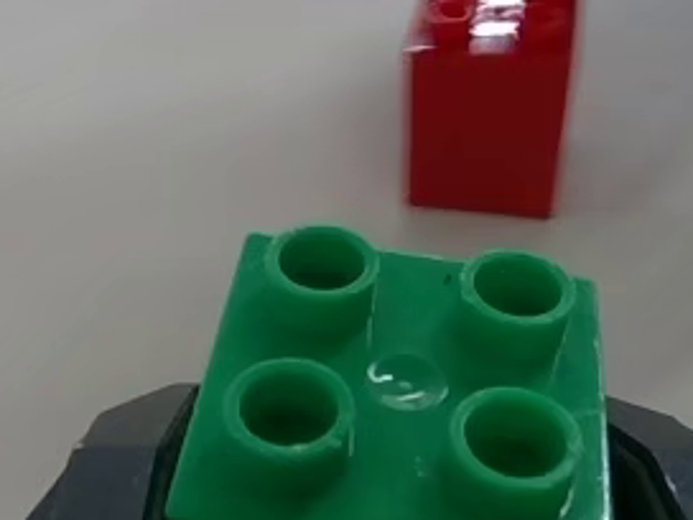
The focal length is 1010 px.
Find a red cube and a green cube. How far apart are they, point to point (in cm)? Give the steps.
Red cube: at (490, 49), depth ~ 19.5 cm
Green cube: at (388, 513), depth ~ 7.3 cm
Offset across the image ~ 7.7 cm
Depth offset = 19.5 - 7.3 = 12.2 cm
Total distance = sqrt(offset across the image**2 + depth offset**2) = sqrt(7.7**2 + 12.2**2) = 14.4 cm
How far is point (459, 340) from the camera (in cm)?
8.5
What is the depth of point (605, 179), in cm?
21.7
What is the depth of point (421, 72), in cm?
20.0
